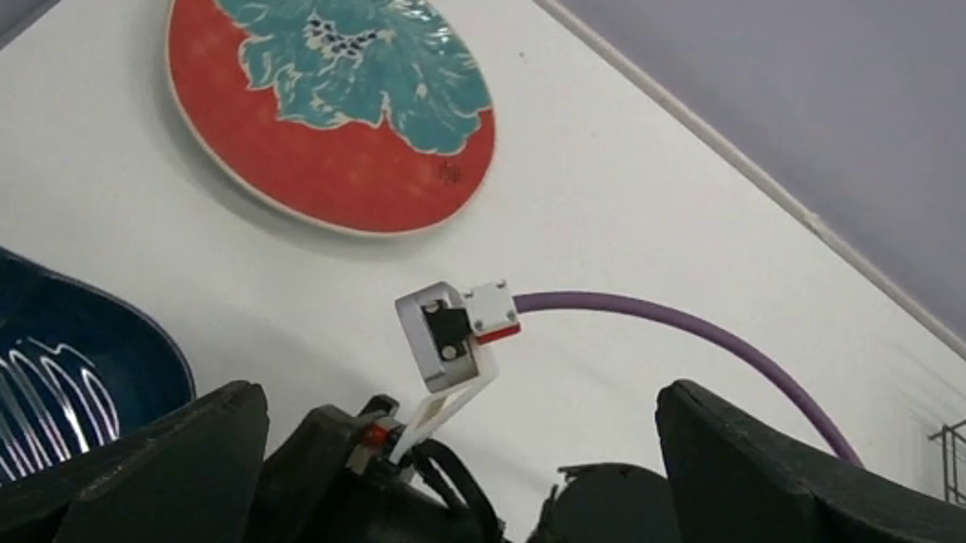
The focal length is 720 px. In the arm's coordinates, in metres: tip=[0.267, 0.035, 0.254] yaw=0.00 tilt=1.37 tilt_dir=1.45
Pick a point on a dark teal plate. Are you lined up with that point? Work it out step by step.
Dark teal plate: at (28, 368)
Spot straight below the gripper: (300, 491)
Offset right in the picture ≈ -0.097 m
Offset up in the picture ≈ 0.064 m
Picture right, in the arm's axes = (cos(yaw), sin(yaw)) = (cos(0.00), sin(0.00)) = (1.000, 0.000)
Picture up, in the arm's axes = (-sin(yaw), cos(yaw)) = (0.000, 1.000)
Move = offset right × picture right + offset up × picture up = -0.097 × (1.000, 0.000) + 0.064 × (0.000, 1.000) = (-0.097, 0.064) m
Target = tip + move = (0.267, 0.035) + (-0.097, 0.064) = (0.170, 0.099) m
Length of the move = √((-0.097)² + 0.064²) = 0.116 m
Lined up (within 0.02 m)? 0.116 ≥ 0.02, so no
